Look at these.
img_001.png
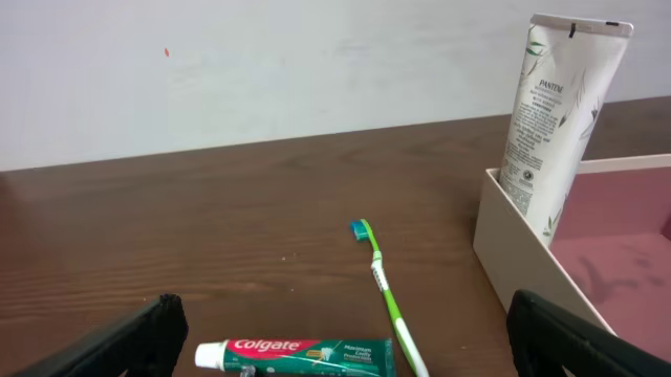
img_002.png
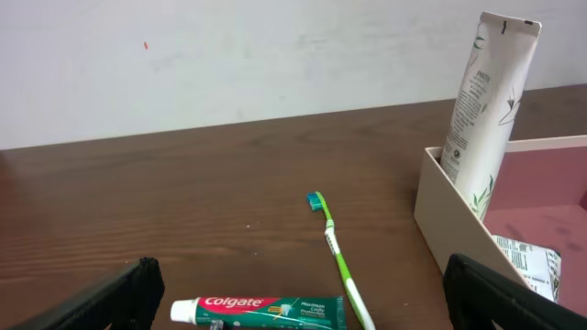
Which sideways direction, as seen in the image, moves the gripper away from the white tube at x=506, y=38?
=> left
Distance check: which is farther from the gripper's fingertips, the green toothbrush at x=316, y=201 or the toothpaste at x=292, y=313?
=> green toothbrush
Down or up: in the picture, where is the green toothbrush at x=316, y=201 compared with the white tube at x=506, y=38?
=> down
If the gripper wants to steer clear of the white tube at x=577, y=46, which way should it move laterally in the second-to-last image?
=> left
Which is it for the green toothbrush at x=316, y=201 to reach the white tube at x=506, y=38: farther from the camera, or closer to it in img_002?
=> closer
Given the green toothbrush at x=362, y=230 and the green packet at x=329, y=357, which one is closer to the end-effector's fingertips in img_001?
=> green packet
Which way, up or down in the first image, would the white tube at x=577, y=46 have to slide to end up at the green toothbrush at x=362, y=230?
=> down
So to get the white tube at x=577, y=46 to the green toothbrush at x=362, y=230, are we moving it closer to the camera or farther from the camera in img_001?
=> farther
